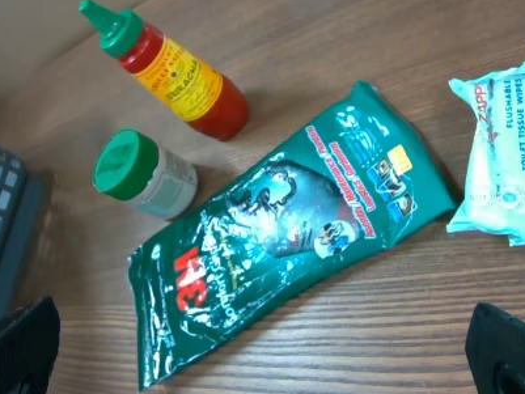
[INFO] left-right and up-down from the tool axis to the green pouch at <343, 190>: 6.0 cm right and 7.7 cm down
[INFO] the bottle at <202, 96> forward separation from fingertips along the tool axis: 31.0 cm
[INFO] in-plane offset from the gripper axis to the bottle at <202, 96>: 5.8 cm left and 3.1 cm down
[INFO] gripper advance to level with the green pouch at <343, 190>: 21.3 cm
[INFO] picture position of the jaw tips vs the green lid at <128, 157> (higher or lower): lower
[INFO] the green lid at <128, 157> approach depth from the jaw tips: 27.9 cm
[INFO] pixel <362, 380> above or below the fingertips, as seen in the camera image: below
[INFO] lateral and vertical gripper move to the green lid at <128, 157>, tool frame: 12.2 cm left and 7.9 cm down
